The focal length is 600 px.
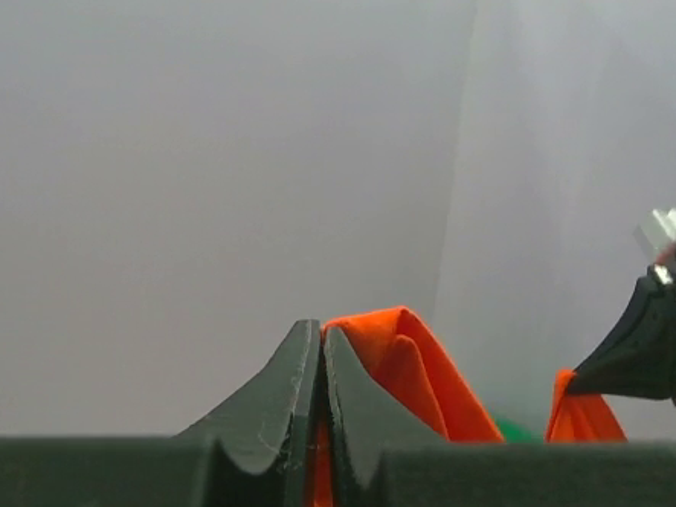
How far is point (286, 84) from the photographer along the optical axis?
858 millimetres

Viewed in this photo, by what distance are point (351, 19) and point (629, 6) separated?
1.273ft

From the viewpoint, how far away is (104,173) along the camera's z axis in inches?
28.86

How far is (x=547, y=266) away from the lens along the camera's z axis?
3.199 feet

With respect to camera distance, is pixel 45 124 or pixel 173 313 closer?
pixel 45 124

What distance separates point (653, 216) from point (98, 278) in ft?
2.062

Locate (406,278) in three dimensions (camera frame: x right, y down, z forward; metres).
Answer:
(0.126, 0.047, 1.105)

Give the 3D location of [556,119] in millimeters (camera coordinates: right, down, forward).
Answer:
(339, -207, 939)

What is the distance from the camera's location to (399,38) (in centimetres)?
95.8

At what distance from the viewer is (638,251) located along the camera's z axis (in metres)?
0.857

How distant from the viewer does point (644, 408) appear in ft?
2.848

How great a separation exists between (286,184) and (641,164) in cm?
50.5

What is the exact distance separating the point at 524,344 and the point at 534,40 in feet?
1.623

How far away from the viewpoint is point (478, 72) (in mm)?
1047

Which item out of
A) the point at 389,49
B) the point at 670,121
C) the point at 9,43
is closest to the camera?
the point at 9,43

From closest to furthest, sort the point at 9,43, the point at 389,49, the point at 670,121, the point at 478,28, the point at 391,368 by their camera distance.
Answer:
1. the point at 391,368
2. the point at 9,43
3. the point at 670,121
4. the point at 389,49
5. the point at 478,28

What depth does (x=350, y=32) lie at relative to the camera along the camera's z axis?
0.900 metres

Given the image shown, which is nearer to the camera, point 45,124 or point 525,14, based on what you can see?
point 45,124

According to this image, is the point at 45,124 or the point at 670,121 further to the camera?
the point at 670,121

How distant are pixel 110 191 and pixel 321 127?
1.077 ft

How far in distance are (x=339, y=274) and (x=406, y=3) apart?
0.444 meters

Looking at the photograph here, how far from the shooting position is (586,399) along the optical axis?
51.4cm

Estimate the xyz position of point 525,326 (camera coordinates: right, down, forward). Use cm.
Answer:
(31.7, 12.3, 101.6)
